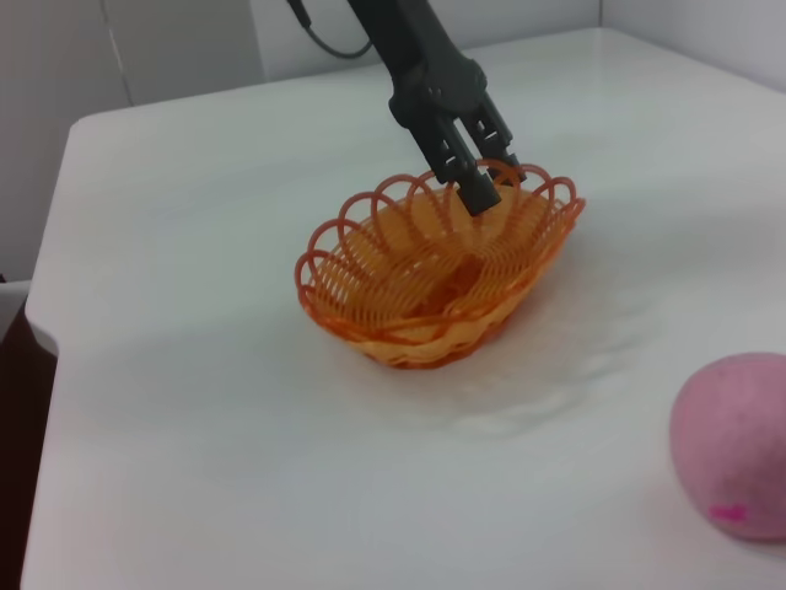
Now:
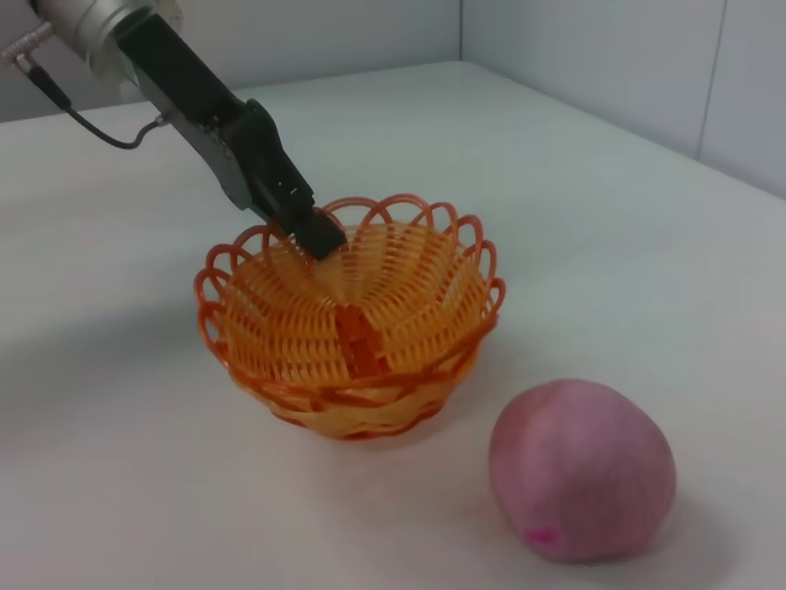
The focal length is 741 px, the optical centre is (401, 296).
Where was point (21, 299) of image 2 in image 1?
[192, 264]
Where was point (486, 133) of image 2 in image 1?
[634, 102]
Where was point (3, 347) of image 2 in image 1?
[179, 307]
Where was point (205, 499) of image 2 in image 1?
[378, 456]
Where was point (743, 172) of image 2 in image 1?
out of view
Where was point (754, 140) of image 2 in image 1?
out of view
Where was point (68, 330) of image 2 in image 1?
[237, 293]
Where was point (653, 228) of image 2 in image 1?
out of view
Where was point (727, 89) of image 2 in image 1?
out of view
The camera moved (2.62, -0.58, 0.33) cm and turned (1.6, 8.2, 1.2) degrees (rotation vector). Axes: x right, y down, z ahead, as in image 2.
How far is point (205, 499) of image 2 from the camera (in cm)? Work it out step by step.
Same point in image 1: (378, 456)
Lens distortion: small
Corrected for the turn = (378, 456) rotated by (-1.6, -8.2, -1.2) degrees = (274, 482)
Disparity in x = 274 - 205 = 69 px
Pixels from centre = 274 - 401 = -127 px
Depth = (focal length * move right - pixels from centre * move ahead) / disparity = (741 * 2.62 - (-127) * 0.33) / 69 = (1941.42 - (-41.91)) / 69 = 1983.33 / 69 = 28.7 cm
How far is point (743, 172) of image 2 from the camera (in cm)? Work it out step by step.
Same point in image 1: out of view, so can't triangulate
Estimated depth: about 56.2 cm
